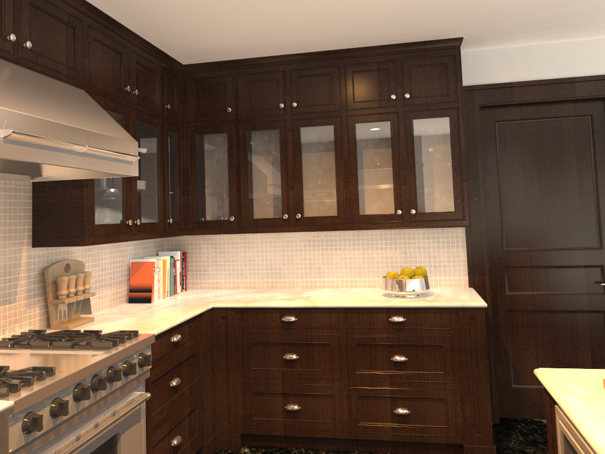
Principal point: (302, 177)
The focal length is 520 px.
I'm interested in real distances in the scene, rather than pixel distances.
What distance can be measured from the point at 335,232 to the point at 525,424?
5.92 ft

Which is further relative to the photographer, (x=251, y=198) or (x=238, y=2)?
(x=251, y=198)

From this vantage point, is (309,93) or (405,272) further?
(309,93)

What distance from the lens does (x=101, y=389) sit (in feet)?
6.61

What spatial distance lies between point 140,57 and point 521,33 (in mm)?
2464

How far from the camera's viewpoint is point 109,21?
2908mm

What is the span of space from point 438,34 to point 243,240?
2.03 metres

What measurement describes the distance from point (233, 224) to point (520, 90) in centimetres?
223

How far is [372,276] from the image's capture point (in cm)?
378

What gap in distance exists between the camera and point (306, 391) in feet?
10.6

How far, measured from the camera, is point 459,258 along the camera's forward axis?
367 cm

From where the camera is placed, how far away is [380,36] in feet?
11.1

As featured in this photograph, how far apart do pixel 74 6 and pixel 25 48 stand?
469mm

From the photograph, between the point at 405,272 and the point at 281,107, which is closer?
the point at 405,272

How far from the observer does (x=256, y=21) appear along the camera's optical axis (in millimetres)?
3050

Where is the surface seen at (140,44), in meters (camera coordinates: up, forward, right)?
(0.83, 3.27, -1.01)

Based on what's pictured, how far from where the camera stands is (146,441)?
8.18 ft

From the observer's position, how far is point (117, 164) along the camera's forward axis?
238 centimetres

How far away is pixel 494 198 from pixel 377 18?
1.58 metres

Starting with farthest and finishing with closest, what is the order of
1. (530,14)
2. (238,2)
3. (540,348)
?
1. (540,348)
2. (530,14)
3. (238,2)

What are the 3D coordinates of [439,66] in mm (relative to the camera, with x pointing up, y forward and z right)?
(745, 3500, 922)

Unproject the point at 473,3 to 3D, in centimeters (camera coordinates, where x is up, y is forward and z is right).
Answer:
(97, 290, 95)

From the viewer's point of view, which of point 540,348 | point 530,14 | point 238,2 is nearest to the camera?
point 238,2
